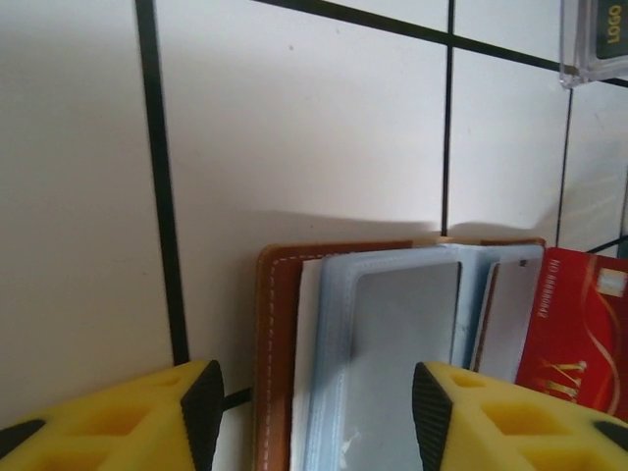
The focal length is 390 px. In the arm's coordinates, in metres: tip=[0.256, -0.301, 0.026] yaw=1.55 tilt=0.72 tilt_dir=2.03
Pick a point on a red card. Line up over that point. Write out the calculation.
Red card: pixel (579, 339)
Going straight down, the gripper lands at: (312, 375)
Gap right in the image: about 0.133 m
Gap up in the image: about -0.020 m (as if seen from straight overhead; perspective puts the point's pixel above the landing spot)
Image right, in the arm's axes = (cos(yaw), sin(yaw)) = (cos(1.55), sin(1.55)) = (0.021, 1.000)
Image up, in the arm's axes = (-sin(yaw), cos(yaw)) = (-1.000, 0.021)
Move = gap right * image right + gap up * image up = 0.133 * (0.021, 1.000) + (-0.020) * (-1.000, 0.021) = (0.023, 0.133) m
Target = tip + move = (0.256, -0.301) + (0.023, 0.133) = (0.279, -0.168) m
Length of the move = sqrt(0.023^2 + 0.133^2) = 0.135 m
Lined up already (within 0.02 m)? 0.135 >= 0.02, so no
